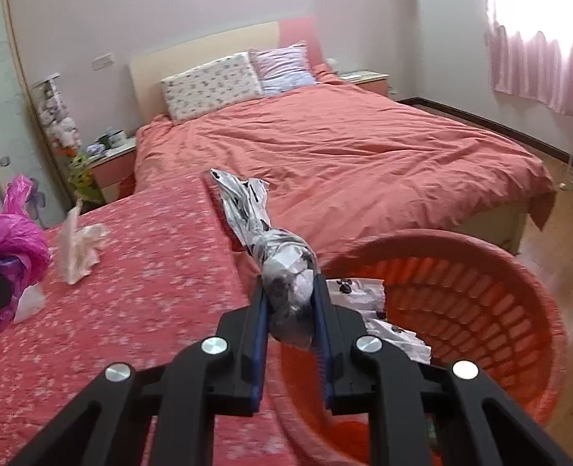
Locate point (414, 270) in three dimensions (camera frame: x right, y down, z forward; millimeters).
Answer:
(155, 47, 363)

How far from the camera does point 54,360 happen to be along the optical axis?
26.0 cm

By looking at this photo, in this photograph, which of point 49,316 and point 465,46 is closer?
point 49,316

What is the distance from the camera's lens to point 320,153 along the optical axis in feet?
3.920

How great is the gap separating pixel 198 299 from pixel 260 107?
182.2 centimetres

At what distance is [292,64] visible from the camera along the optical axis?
2169mm

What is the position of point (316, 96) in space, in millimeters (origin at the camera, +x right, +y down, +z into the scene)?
(191, -865, 1877)

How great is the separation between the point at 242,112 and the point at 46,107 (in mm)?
1503

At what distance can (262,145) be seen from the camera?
4.482ft

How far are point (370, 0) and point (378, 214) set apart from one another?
259.5 cm

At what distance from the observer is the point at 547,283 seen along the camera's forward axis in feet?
3.200

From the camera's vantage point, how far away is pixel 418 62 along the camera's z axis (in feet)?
8.708

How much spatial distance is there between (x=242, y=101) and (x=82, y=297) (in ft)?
6.557

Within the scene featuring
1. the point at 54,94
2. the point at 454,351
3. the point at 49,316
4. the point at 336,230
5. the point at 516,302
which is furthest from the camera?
the point at 54,94

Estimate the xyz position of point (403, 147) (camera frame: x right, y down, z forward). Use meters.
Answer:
(0.432, -0.311, 1.085)

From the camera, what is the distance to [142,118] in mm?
2116

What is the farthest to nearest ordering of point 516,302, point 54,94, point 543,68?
point 54,94 > point 543,68 > point 516,302

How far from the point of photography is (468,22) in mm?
1866

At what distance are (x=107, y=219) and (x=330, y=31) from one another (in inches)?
101.83

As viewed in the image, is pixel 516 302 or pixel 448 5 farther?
pixel 448 5

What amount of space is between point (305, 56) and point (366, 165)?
1.668 metres

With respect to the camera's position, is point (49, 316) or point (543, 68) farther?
point (543, 68)

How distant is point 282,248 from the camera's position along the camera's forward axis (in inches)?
4.69
